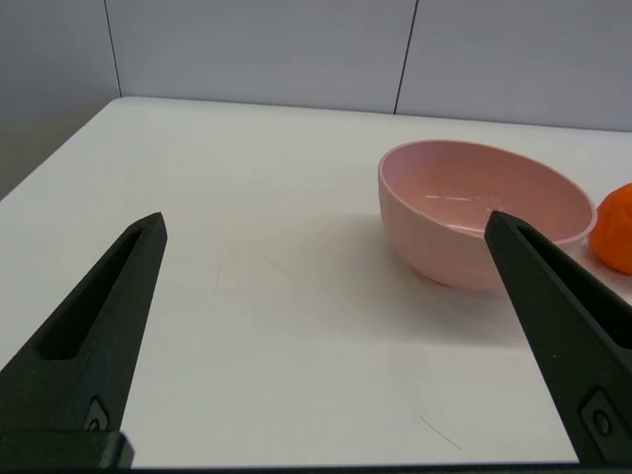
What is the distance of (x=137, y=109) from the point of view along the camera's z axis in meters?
0.569

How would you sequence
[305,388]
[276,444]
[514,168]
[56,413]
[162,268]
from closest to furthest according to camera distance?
[56,413] < [276,444] < [305,388] < [162,268] < [514,168]

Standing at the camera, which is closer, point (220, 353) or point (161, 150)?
point (220, 353)

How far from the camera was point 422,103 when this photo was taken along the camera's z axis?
622 millimetres

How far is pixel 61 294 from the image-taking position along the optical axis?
0.284 meters

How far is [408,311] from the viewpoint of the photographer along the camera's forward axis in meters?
0.301

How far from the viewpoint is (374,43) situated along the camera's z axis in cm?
56.7

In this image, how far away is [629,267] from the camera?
341 millimetres

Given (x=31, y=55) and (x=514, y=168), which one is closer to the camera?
(x=514, y=168)

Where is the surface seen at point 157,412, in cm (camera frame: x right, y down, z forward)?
(-8.5, 9.4, 22.1)

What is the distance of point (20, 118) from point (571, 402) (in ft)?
2.465

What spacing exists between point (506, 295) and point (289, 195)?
0.211 metres

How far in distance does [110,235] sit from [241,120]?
0.280 metres

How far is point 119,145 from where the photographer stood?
47.5cm

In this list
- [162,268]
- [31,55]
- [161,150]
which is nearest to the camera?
[162,268]

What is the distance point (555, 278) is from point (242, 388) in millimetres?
188

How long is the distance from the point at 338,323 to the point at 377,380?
0.158ft

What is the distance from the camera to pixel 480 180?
0.366 metres

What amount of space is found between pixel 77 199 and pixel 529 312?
390 millimetres

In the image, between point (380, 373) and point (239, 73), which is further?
point (239, 73)

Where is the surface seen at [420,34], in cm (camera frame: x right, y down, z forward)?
(13.6, -26.4, 56.1)

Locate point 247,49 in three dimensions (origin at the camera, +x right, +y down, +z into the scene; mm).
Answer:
(-93, -251, 568)

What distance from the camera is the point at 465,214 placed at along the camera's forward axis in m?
0.368
